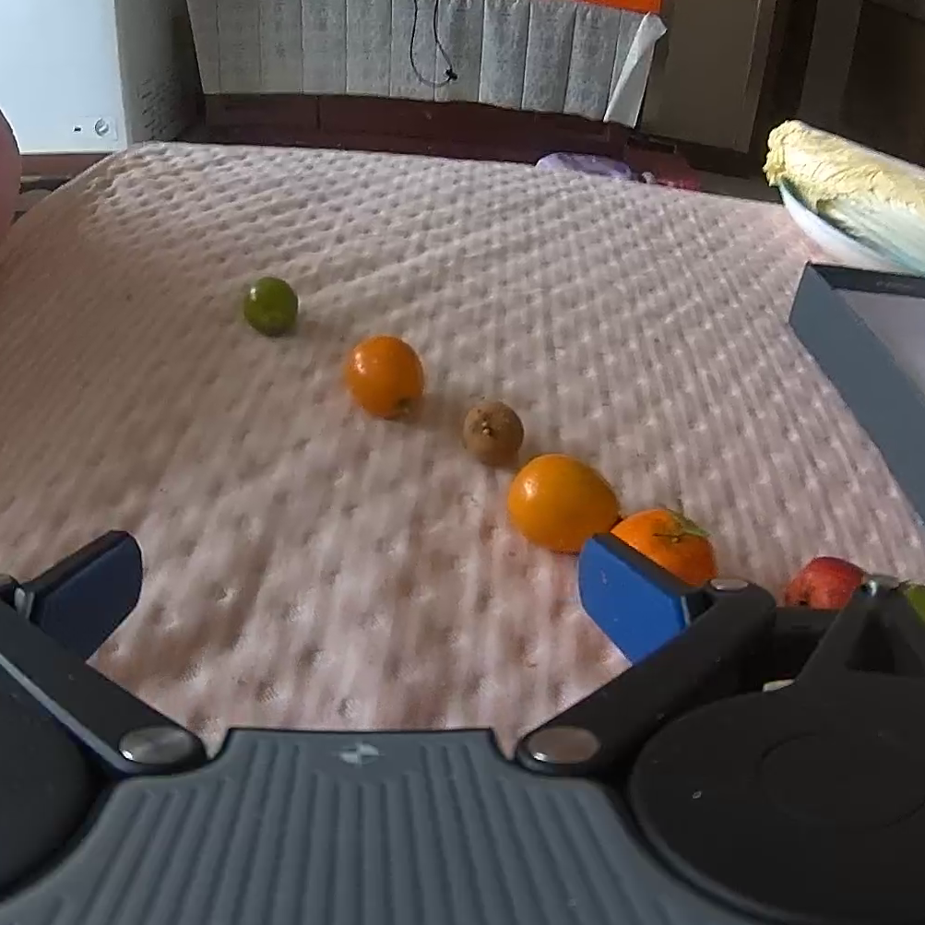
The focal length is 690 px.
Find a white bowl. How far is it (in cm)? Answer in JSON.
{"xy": [831, 234], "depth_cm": 40.5}
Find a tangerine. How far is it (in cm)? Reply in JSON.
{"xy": [669, 541], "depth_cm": 19.5}
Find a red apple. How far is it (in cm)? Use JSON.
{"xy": [823, 583], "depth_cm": 18.2}
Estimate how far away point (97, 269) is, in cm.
37.8
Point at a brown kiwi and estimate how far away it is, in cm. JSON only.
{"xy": [493, 432], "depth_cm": 25.5}
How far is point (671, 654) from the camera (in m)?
0.075
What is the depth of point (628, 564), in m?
0.119
